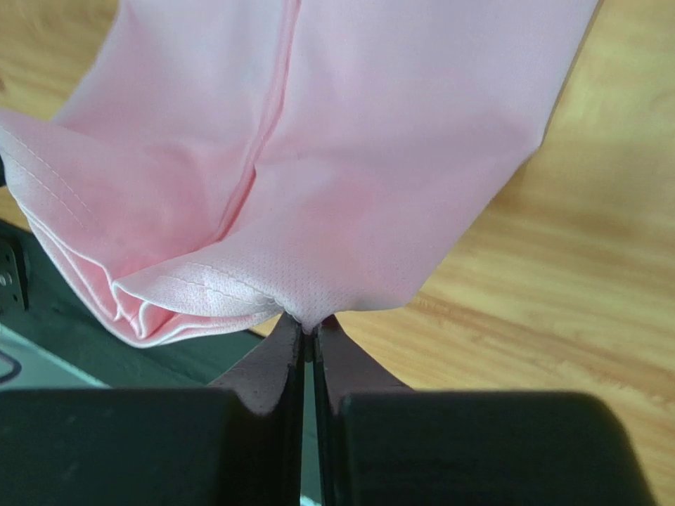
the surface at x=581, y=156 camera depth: 182 millimetres
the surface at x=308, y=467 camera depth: 113 millimetres
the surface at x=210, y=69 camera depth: 228 millimetres
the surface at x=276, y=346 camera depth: 103 millimetres
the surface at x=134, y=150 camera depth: 207 millimetres
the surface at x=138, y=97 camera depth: 231 millimetres
